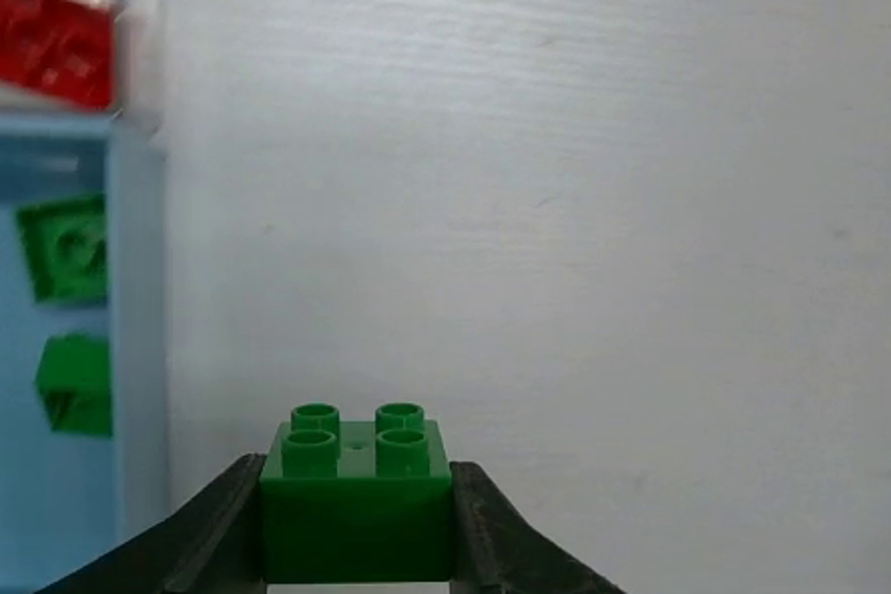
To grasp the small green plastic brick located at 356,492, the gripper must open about 3.0 centimeters.
